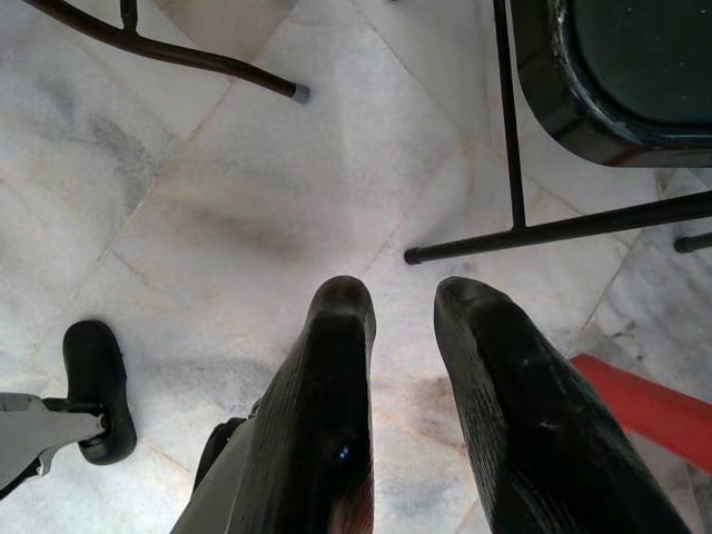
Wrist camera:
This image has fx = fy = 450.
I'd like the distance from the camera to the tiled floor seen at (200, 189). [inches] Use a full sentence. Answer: From the viewpoint of this photo, the tiled floor seen at (200, 189) is 25.7 inches away.
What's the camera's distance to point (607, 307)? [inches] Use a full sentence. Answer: Point (607, 307) has a depth from the camera of 27.2 inches.
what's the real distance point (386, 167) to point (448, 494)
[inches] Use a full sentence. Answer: The actual distance between point (386, 167) and point (448, 494) is close to 19.2 inches.
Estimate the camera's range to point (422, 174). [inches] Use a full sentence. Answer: In camera coordinates, point (422, 174) has a depth of 26.6 inches.
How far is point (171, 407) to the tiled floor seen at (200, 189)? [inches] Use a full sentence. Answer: The distance separating point (171, 407) and the tiled floor seen at (200, 189) is roughly 12.3 inches.
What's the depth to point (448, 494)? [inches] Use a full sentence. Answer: The scene depth at point (448, 494) is 25.7 inches.
